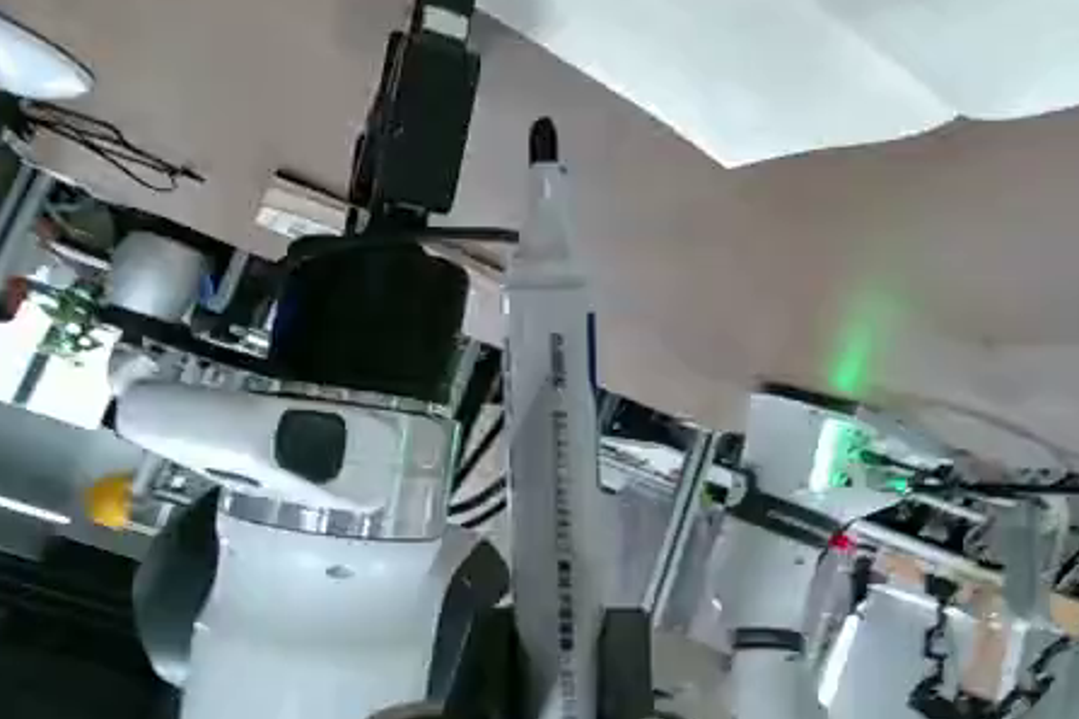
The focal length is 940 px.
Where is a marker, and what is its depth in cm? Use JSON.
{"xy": [553, 428], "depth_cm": 13.4}
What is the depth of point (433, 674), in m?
0.371
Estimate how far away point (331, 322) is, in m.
0.346
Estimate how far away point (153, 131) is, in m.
0.879
